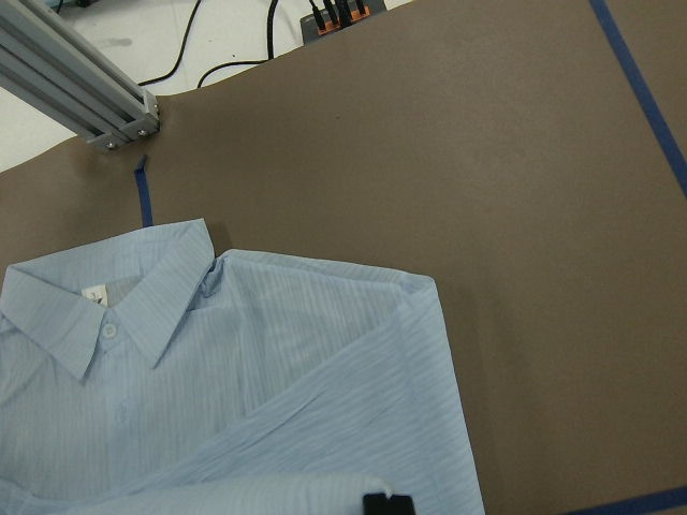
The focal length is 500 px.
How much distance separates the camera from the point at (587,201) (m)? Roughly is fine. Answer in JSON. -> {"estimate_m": 0.34}
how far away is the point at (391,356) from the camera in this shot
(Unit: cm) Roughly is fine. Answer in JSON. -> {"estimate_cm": 35}
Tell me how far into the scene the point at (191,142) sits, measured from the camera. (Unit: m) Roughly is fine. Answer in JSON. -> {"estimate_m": 0.44}
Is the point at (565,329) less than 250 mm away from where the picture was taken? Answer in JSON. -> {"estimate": false}
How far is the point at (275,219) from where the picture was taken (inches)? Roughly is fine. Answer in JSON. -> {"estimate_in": 16}
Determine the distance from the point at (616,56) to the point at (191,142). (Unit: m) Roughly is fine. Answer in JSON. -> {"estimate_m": 0.35}
